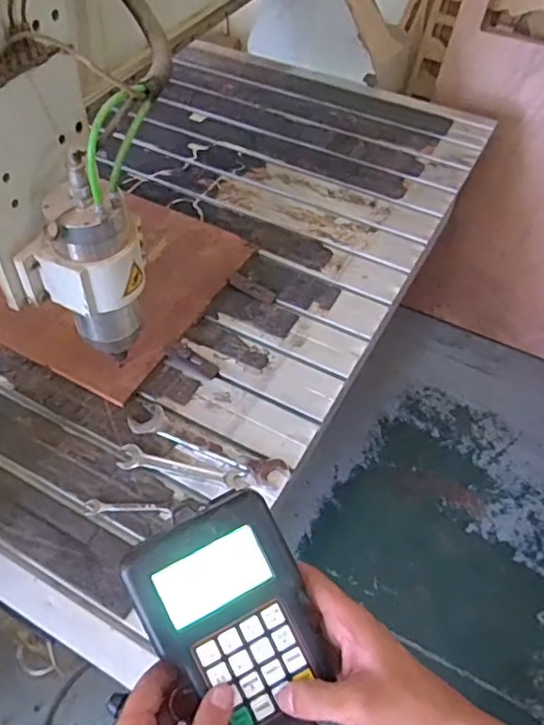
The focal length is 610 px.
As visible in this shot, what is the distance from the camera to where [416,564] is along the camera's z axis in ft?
5.179

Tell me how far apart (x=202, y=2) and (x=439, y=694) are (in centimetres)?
109.7

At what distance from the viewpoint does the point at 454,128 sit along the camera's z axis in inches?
60.04

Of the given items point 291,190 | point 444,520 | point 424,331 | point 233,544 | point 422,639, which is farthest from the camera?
point 424,331

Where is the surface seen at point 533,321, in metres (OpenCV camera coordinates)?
(0.831, -0.131, 1.984)

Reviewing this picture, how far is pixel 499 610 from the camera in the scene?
1.519 meters

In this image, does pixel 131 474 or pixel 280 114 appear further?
pixel 280 114

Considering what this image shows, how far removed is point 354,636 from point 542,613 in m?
1.346

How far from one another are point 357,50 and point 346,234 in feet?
2.132

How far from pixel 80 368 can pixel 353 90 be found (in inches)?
44.18

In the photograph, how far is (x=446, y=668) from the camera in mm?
1430

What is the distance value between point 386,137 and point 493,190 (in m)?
0.479

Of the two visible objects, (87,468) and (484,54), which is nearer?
(87,468)

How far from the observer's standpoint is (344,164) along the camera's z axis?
4.599 feet

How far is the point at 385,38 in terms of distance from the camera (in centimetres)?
159.2

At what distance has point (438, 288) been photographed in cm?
204.4

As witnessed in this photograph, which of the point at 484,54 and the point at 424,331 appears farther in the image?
the point at 424,331

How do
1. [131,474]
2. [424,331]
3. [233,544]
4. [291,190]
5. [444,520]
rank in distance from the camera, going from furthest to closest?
[424,331]
[444,520]
[291,190]
[131,474]
[233,544]

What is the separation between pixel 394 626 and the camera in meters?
1.479

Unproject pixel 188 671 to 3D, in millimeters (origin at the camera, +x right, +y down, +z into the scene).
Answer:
(-55, 201, 394)

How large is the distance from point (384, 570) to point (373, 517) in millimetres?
152

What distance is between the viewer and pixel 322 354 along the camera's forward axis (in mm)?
1047

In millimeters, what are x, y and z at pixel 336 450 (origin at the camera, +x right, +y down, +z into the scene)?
(183, 255, 1765)
